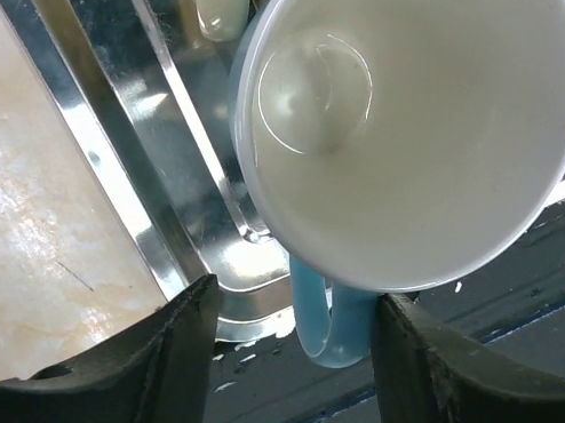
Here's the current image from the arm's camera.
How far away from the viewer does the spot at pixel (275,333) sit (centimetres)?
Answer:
Somewhere near 22.1 centimetres.
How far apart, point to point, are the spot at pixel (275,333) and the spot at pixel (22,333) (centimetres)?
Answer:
Somewhere around 11.5 centimetres.
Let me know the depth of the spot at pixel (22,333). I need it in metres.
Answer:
It's roughly 0.198 metres from the lens.
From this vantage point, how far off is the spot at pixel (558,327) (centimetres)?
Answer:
Roughly 24.9 centimetres from the viewpoint.
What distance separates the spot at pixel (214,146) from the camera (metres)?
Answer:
Maybe 0.191 metres.
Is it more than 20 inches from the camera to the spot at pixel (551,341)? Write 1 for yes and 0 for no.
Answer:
0
